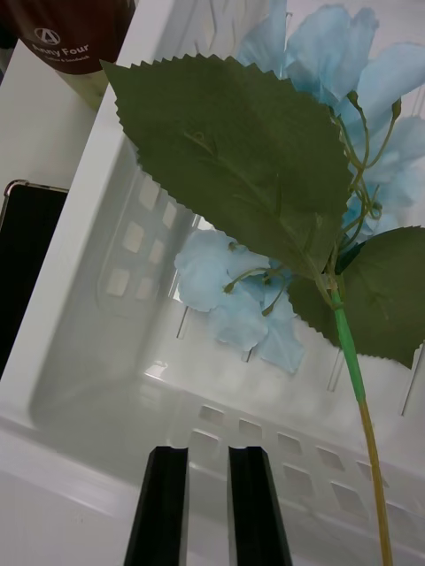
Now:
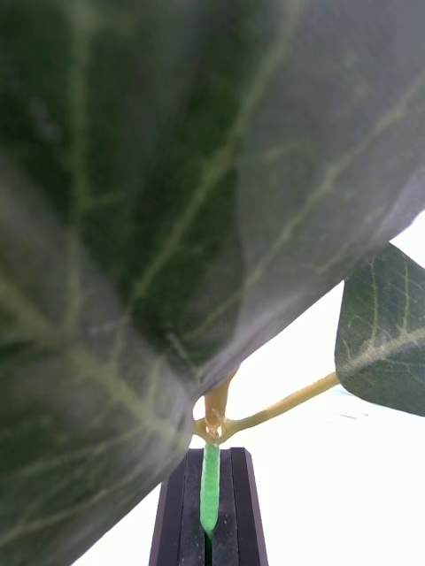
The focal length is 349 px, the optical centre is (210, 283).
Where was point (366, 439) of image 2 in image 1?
out of view
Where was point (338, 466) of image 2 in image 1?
out of view
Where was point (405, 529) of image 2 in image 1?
out of view
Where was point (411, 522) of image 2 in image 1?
out of view
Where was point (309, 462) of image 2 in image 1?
out of view
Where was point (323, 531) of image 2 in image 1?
out of view
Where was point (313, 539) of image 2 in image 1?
out of view
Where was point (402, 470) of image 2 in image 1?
out of view
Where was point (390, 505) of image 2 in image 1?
out of view
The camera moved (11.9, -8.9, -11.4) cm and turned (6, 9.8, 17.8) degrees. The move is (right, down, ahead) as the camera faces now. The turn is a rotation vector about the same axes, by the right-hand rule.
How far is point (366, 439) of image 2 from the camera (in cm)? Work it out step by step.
Same point in image 1: out of view, so can't triangulate
Depth: about 36.9 cm
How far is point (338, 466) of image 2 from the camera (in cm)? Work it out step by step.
Same point in image 1: out of view, so can't triangulate
Depth: about 36.3 cm
